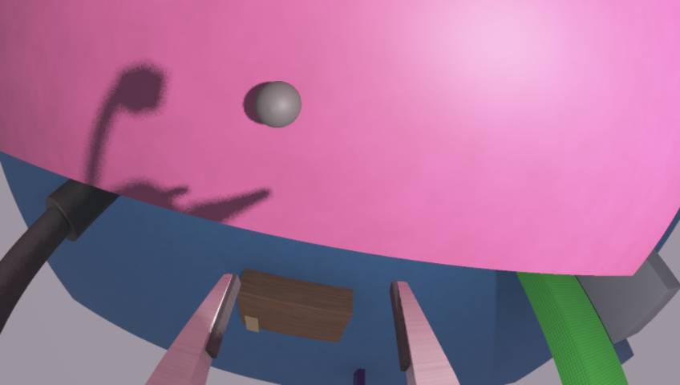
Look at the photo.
### In a straight line, how far is the ball @ (277, 104) from the fingertips?
10.7cm away.

